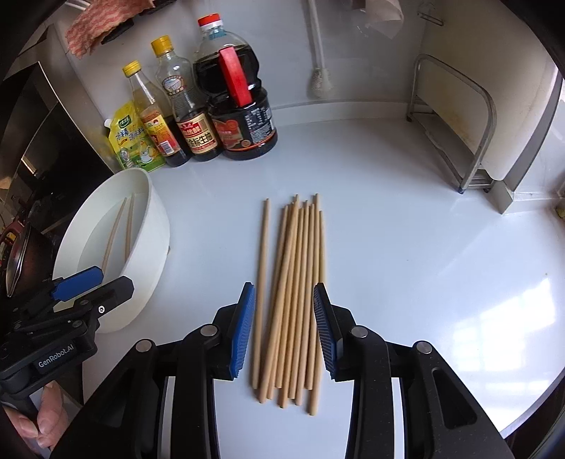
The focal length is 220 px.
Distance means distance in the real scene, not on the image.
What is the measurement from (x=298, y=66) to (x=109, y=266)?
470 millimetres

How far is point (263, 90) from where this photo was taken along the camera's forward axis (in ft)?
0.931

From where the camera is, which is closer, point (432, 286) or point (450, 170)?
point (432, 286)

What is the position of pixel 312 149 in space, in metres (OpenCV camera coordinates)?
(0.049, -0.156, 0.345)

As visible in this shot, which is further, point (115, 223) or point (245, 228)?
point (115, 223)

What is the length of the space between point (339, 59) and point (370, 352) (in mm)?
423

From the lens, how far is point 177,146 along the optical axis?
0.356 metres

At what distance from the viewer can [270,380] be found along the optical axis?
0.184 m

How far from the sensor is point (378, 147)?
0.324 meters

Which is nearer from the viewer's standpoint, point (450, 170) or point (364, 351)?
point (364, 351)

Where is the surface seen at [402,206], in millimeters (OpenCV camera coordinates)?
(160, -46, 260)

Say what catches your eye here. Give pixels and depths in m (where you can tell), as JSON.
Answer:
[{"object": "white countertop", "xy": [494, 311]}, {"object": "white counter", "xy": [405, 247], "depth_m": 0.232}, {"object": "chopsticks", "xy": [292, 282], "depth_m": 0.233}]

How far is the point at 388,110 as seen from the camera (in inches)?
13.81

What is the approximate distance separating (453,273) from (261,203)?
0.273 m

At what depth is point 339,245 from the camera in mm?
250

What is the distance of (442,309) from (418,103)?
396 mm

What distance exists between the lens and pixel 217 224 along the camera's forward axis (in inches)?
11.68

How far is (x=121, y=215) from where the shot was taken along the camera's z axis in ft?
1.059
